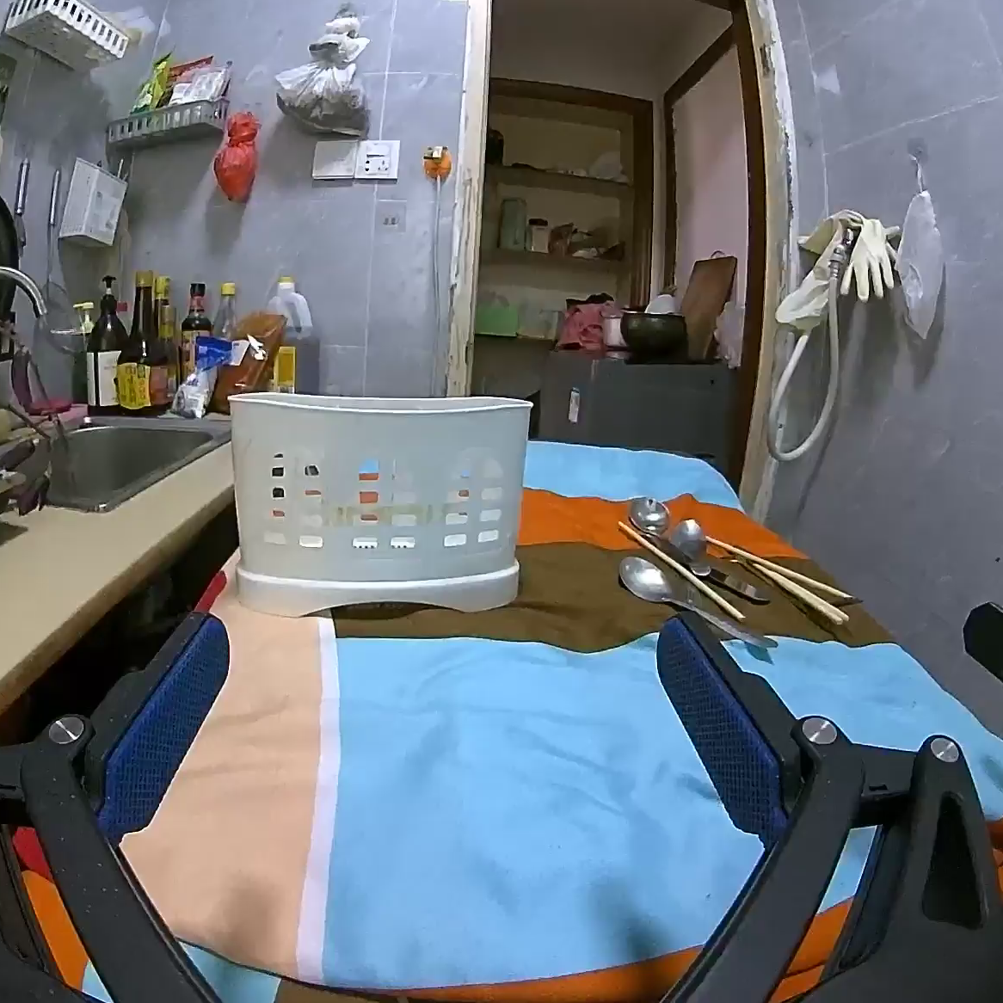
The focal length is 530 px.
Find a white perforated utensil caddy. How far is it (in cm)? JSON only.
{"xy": [359, 499], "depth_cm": 29.7}
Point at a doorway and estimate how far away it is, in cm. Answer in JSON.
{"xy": [628, 169], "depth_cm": 201.5}
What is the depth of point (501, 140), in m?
2.035
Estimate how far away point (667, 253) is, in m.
1.967
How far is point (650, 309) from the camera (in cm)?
148.0
